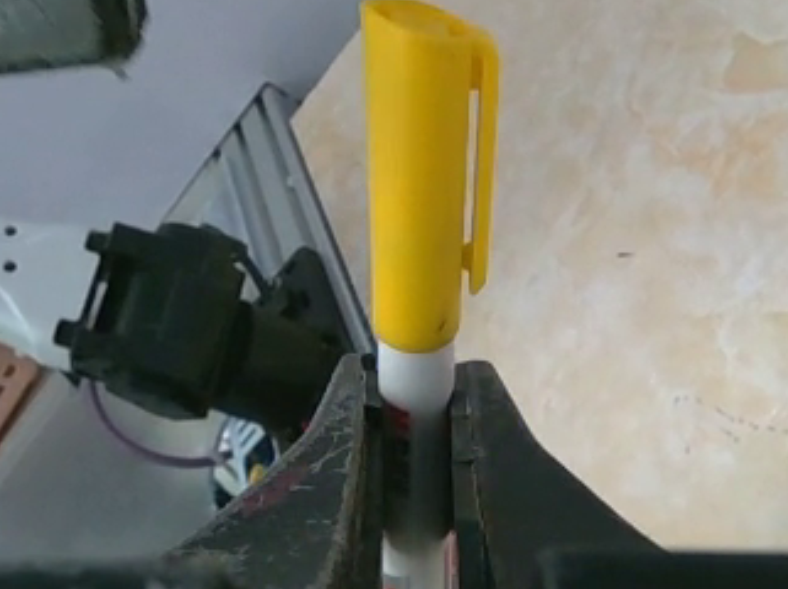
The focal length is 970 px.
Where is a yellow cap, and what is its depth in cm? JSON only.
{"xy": [428, 62], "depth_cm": 9.8}
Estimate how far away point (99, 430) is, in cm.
76.3
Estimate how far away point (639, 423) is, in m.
0.39
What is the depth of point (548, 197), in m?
0.48
